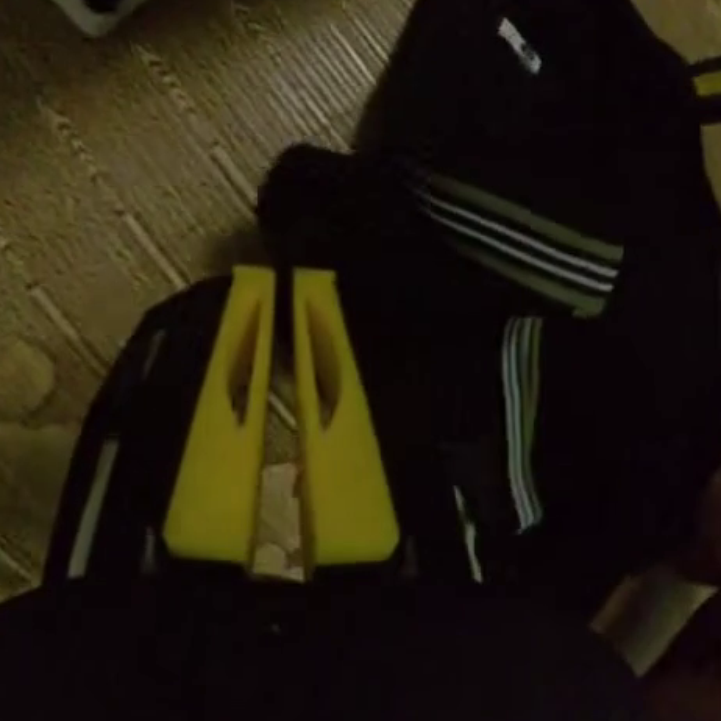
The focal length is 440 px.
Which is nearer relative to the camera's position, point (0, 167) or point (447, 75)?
point (0, 167)

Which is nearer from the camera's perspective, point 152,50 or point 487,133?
point 152,50

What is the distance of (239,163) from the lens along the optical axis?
0.181 meters

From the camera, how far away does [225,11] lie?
16.1 cm

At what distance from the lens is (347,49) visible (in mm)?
191

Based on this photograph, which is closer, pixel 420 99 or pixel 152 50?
pixel 152 50

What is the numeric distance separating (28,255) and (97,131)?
63mm

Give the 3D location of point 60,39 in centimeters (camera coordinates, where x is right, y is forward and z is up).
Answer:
(-13.3, 13.2, 14.4)

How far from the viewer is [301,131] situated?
190 mm

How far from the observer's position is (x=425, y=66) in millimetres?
207

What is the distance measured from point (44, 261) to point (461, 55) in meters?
0.249

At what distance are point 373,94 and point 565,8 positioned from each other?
18.7cm

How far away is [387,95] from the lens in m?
0.203

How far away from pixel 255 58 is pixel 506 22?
0.172 metres

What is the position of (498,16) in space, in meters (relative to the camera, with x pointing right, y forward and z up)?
(0.098, 0.220, 0.213)

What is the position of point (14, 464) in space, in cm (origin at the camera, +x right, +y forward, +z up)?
(-15.9, 16.3, -5.5)

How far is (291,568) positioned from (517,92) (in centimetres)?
30.6

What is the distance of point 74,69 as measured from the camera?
139 mm

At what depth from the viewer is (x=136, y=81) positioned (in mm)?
153

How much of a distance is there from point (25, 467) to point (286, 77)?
0.750 feet

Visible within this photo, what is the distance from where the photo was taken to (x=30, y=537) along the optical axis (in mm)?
172
